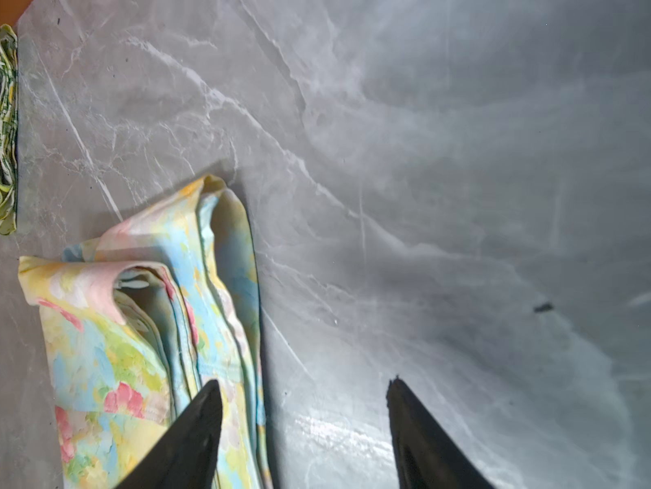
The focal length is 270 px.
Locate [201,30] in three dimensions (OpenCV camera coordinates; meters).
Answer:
(-0.085, -0.135, 0.176)

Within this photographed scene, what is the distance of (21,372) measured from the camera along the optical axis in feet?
1.09

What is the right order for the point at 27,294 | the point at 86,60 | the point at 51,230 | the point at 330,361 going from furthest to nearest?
the point at 51,230 → the point at 86,60 → the point at 27,294 → the point at 330,361

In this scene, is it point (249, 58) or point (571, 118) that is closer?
point (571, 118)

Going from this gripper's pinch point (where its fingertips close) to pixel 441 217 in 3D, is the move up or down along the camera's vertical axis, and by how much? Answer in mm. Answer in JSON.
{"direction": "up", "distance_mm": 59}

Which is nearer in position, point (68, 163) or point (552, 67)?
point (552, 67)

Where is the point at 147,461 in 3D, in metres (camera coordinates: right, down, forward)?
(-0.041, 0.046, 0.061)

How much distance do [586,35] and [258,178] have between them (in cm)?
14.3

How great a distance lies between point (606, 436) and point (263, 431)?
5.58 inches

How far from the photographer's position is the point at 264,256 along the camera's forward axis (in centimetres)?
15.8

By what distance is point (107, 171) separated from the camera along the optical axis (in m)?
0.23

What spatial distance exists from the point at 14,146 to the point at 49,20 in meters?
0.16

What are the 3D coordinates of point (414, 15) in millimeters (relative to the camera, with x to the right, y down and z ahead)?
(38, -92, 119)

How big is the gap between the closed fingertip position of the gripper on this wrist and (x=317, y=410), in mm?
57

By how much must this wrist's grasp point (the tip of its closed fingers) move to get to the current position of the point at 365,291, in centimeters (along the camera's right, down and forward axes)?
(2.5, -2.8, 3.5)

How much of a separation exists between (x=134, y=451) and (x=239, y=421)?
100mm

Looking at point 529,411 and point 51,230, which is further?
point 51,230

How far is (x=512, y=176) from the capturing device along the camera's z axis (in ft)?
0.35

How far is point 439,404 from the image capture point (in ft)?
0.39

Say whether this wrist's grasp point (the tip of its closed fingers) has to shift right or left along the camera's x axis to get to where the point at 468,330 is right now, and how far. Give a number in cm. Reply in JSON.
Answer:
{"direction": "right", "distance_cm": 6.3}

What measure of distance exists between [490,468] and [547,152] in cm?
11.1

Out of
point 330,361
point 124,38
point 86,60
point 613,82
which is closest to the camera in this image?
point 613,82

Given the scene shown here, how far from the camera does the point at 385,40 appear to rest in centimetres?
12.4

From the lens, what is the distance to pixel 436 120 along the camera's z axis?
117 millimetres

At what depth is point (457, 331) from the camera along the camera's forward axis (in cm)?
11.5

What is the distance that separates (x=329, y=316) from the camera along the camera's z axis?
0.14 m

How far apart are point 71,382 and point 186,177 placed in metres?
0.18
